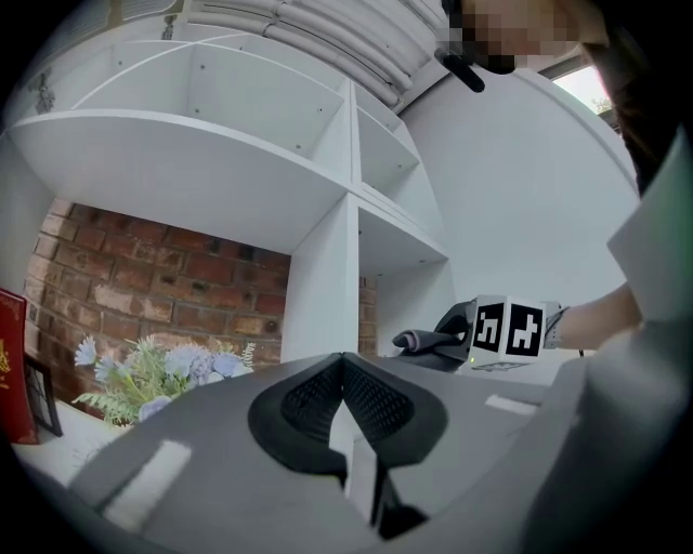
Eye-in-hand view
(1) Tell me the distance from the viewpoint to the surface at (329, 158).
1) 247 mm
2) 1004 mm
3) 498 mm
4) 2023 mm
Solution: 1)
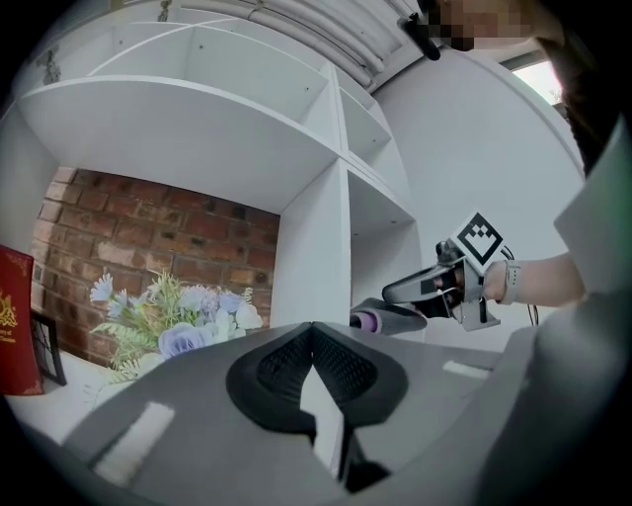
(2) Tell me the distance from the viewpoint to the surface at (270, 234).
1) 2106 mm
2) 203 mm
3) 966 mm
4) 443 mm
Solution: 4)
